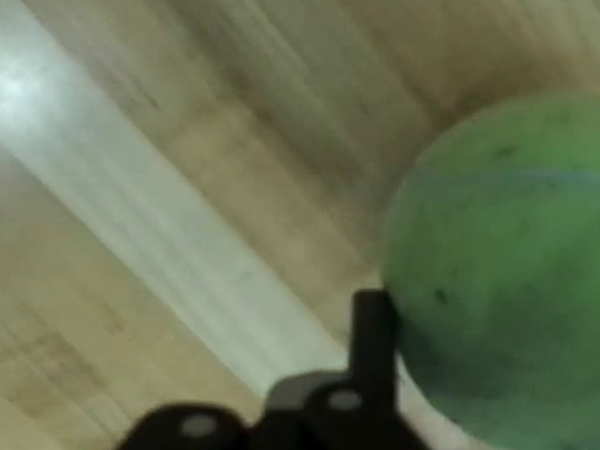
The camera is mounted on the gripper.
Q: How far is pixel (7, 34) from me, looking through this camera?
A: 194 millimeters.
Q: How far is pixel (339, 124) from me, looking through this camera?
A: 197 millimeters.
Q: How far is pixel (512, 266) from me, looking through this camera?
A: 142 millimeters.
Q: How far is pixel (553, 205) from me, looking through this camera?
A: 141 millimeters.
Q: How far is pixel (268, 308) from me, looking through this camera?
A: 219 millimeters.
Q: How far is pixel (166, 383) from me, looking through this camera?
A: 232 millimeters.
